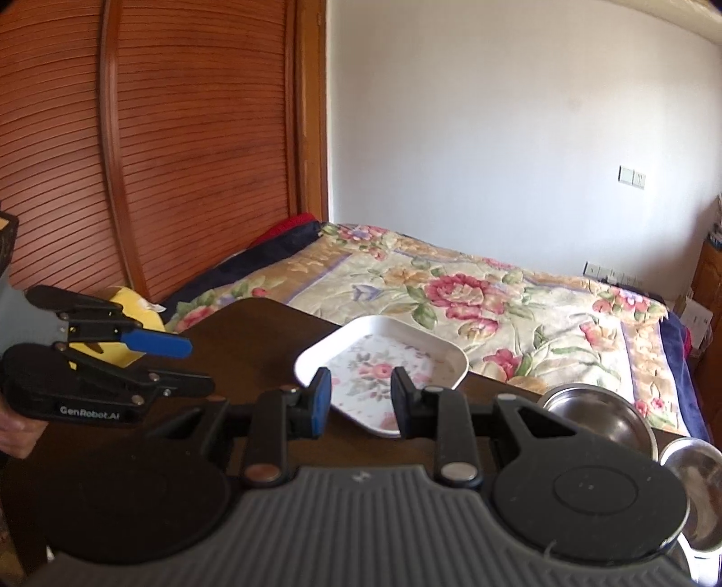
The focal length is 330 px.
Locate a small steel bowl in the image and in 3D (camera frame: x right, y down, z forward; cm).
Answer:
(596, 416), at (21.7, 10.9, 24.3)

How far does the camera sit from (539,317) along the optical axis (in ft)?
3.058

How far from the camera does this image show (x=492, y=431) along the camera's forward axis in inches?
3.28

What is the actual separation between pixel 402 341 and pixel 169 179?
0.811m

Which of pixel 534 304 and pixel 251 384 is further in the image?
pixel 534 304

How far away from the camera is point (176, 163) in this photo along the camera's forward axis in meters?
0.795

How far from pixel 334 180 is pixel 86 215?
6.061 ft

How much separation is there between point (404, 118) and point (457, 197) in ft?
1.934

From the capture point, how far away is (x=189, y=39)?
0.651 m

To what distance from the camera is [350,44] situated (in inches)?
68.70

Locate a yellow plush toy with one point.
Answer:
[133, 312]

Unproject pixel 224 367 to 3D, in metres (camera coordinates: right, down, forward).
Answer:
(-0.159, 0.079, 0.356)

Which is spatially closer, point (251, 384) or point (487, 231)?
point (251, 384)

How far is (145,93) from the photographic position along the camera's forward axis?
0.623m

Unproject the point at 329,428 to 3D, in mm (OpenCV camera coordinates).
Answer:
(-31, 118, 288)

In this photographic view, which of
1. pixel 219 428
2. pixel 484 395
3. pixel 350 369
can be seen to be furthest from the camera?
pixel 350 369

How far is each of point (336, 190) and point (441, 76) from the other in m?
1.088

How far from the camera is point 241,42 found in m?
0.802

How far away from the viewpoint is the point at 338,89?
6.370 feet
